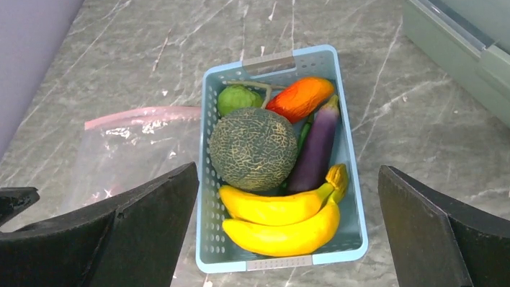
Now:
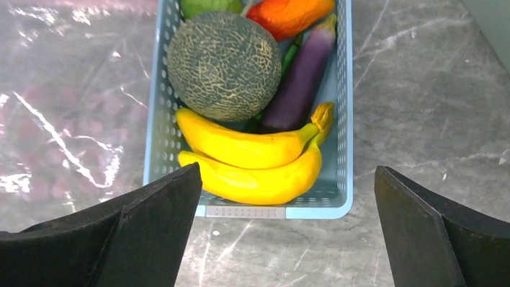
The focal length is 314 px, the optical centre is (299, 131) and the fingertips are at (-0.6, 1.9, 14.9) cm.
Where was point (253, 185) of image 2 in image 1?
[282, 238]
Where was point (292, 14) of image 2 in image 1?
[300, 101]
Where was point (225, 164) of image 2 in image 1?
[258, 224]
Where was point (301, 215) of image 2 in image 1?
[326, 259]
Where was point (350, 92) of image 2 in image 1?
[352, 152]
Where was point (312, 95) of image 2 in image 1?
[325, 160]
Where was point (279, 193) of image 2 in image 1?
[304, 243]
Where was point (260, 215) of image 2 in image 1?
[291, 264]
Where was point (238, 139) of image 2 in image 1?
[267, 201]
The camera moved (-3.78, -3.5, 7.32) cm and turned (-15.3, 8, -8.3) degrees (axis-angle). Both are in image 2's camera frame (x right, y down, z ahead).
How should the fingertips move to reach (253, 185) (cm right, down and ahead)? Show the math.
Same point in image 1: (282, 238)
Lens distortion: small
Corrected for the turn = (282, 238) rotated by (15.3, -8, 8.3) degrees = (230, 145)
Disparity in y = 145 − 185 = -40 px
Pixels from centre = 145 − 131 = 14 px
Depth = (focal length × move down − pixels from centre × move ahead) / disparity = (314 × (-3.5) − 14 × 7.32) / (-40) = (-1099 − 102.48) / (-40) = -1201.48 / (-40) = 30.0 cm
Right of the camera = (x − centre x) × depth / focal length = (253 − 299) × 30.0 / 314 = -4.4 cm
Down from the camera = (y − centre y) × depth / focal length = (185 − 131) × 30.0 / 314 = 5.2 cm
From the fingertips = (right, down, depth) − fingertips = (-4.4, 5.2, 30.0) − (-0.6, 1.9, 14.9) = (-3.8, 3.3, 15.1) cm
Between the fingers? no
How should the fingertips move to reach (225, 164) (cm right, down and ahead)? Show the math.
Same point in image 1: (258, 224)
Lens distortion: small
Corrected for the turn = (258, 224) rotated by (15.3, -8, 8.3) degrees = (208, 129)
Disparity in y = 129 − 164 = -35 px
Pixels from centre = 129 − 131 = -2 px
Depth = (focal length × move down − pixels from centre × move ahead) / disparity = (314 × (-3.5) − (-2) × 7.32) / (-35) = (-1099 − (-14.64)) / (-35) = -1084.36 / (-35) = 31.0 cm
Right of the camera = (x − centre x) × depth / focal length = (225 − 299) × 31.0 / 314 = -7.3 cm
Down from the camera = (y − centre y) × depth / focal length = (164 − 131) × 31.0 / 314 = 3.3 cm
From the fingertips = (right, down, depth) − fingertips = (-7.3, 3.3, 31.0) − (-0.6, 1.9, 14.9) = (-6.7, 1.4, 16.1) cm
Between the fingers? no
